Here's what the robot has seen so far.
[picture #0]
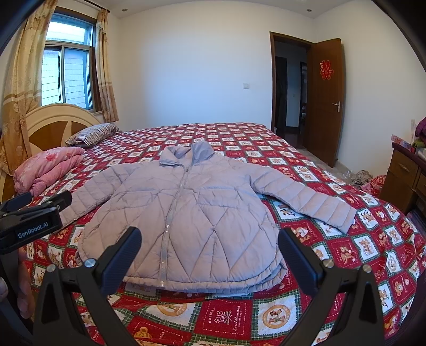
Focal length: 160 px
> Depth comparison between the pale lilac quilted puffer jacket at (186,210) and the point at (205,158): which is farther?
The point at (205,158)
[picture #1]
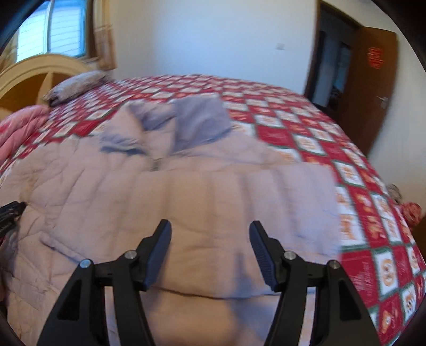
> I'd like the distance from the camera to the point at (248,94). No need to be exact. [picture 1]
2 ft
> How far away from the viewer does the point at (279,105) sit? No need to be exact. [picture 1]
2 ft
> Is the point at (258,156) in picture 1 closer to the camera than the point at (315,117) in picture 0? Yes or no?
Yes
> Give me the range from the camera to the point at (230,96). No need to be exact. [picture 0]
7 ft
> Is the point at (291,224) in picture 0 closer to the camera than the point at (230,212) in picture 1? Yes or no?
No
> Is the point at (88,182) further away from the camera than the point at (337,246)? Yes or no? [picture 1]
Yes
